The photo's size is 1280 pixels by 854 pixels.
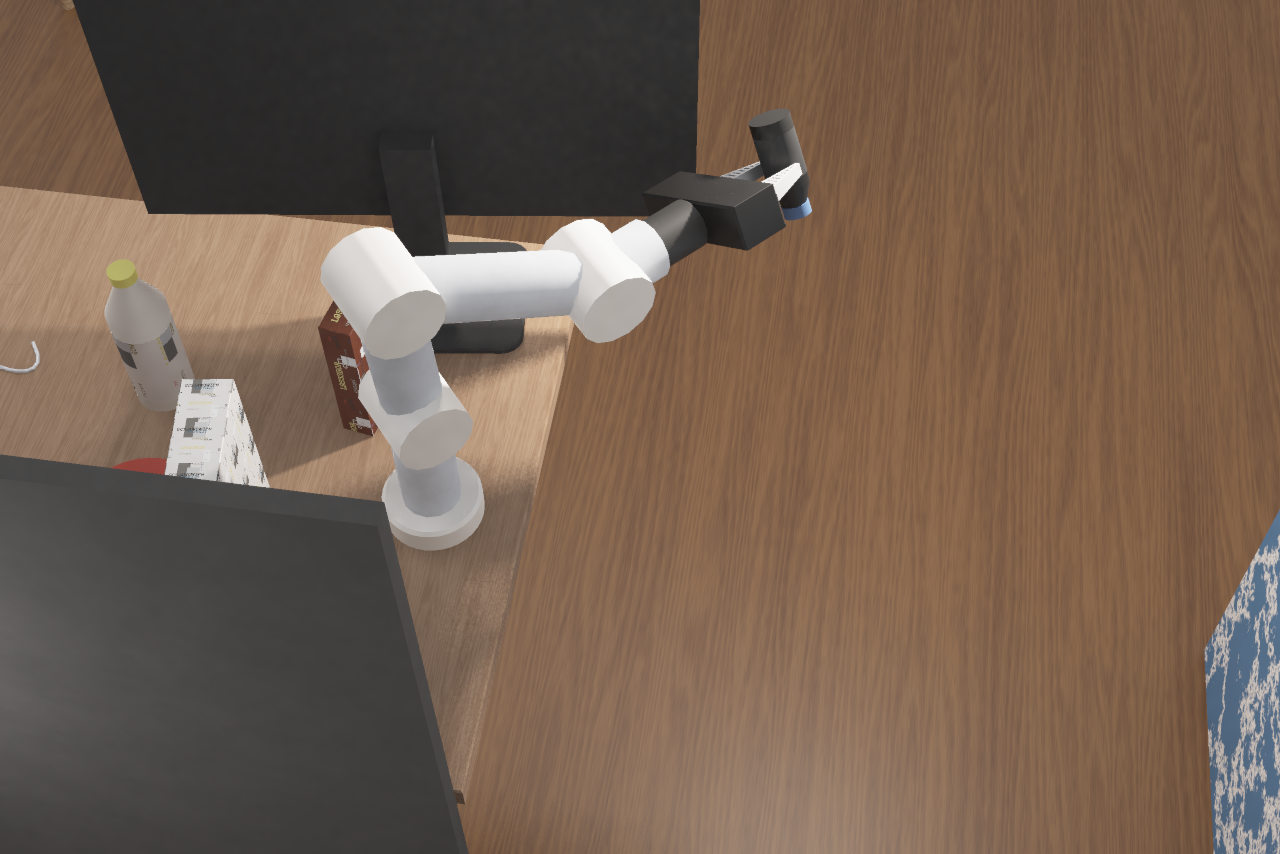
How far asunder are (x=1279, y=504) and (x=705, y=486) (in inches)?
38.94

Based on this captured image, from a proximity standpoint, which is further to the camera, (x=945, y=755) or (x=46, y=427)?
(x=945, y=755)

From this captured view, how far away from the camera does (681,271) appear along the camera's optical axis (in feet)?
10.686

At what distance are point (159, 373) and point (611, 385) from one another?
4.244 ft

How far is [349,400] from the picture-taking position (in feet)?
6.178

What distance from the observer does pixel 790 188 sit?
69.49 inches

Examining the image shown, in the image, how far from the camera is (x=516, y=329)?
78.95 inches

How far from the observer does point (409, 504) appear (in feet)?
5.962

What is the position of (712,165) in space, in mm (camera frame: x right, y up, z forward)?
(146, 526, 3422)

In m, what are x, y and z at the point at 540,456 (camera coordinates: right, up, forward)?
(-0.112, -0.033, 1.918)

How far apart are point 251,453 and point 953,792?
4.381 feet

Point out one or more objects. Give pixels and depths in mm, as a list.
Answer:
- monitor [402, 111]: 1794 mm

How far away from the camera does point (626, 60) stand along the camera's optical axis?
173.1cm

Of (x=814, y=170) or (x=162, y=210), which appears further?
(x=814, y=170)

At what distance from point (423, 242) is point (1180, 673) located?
1513 mm

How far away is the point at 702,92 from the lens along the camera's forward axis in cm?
354.6

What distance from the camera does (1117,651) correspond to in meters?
2.768
